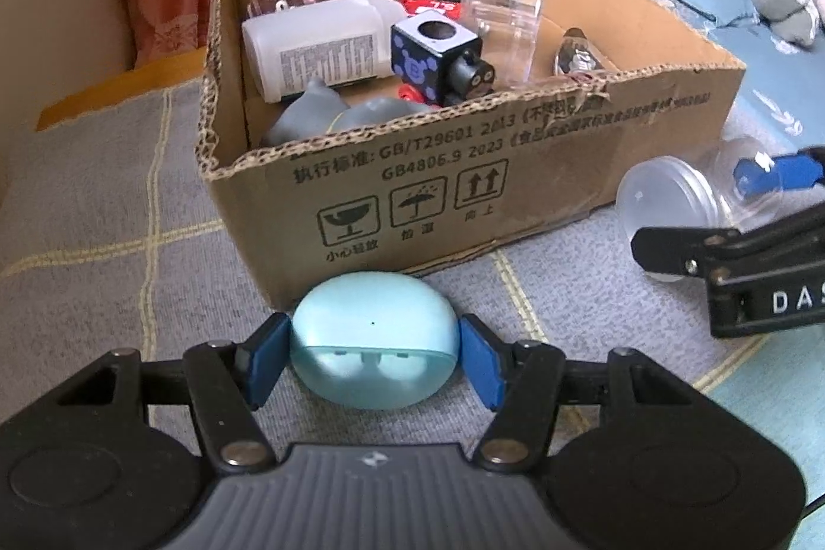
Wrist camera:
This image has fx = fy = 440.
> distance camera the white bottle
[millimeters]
Looks like 208 mm.
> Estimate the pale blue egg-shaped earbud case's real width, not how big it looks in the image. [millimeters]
roughly 53 mm
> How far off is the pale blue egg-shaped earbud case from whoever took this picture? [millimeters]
Its depth is about 130 mm.
